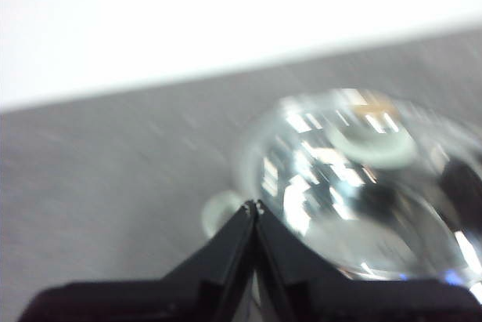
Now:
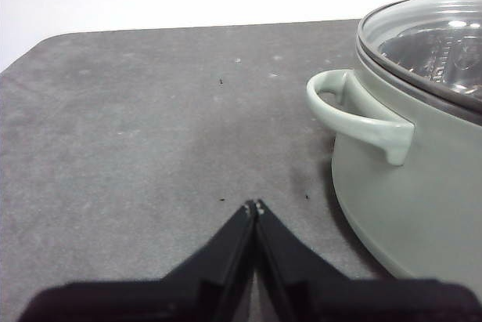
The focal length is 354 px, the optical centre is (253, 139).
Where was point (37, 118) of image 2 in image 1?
out of view
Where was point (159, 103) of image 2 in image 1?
[91, 191]
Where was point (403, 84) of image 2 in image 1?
hidden
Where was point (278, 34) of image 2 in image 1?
[192, 91]
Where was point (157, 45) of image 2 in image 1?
[79, 119]
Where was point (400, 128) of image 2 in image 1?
hidden
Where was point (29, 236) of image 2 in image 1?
out of view
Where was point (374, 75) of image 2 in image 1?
hidden
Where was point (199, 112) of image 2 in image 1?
[129, 196]
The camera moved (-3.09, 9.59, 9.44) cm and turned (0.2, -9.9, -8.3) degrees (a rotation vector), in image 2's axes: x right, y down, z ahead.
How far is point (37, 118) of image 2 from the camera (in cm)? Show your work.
In image 1: out of view, so can't triangulate
Depth ≈ 43.2 cm
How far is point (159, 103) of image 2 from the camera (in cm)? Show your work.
In image 1: (91, 191)
Lens distortion: small
Corrected for the turn = (91, 191) rotated by (-0.2, 9.9, 8.3) degrees = (155, 171)
Parallax in y = 171 - 103 = 68 px
Pixels from centre = 171 - 139 = 32 px
Depth = (focal length × move down - pixels from centre × move ahead) / parallax = (354 × 9.59 - 32 × 9.44) / 68 = (3394.86 - 302.08) / 68 = 3092.78 / 68 = 45.5 cm
